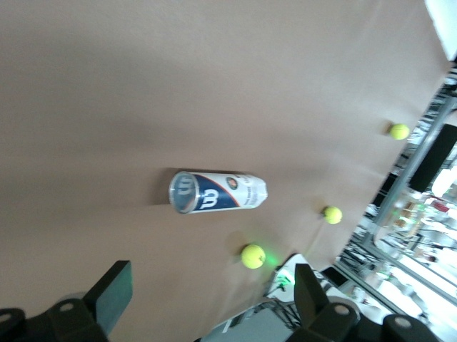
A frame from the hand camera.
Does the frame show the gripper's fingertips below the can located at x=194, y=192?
yes
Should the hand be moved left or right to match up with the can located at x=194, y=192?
left
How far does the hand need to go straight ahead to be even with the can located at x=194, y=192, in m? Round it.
about 0.32 m
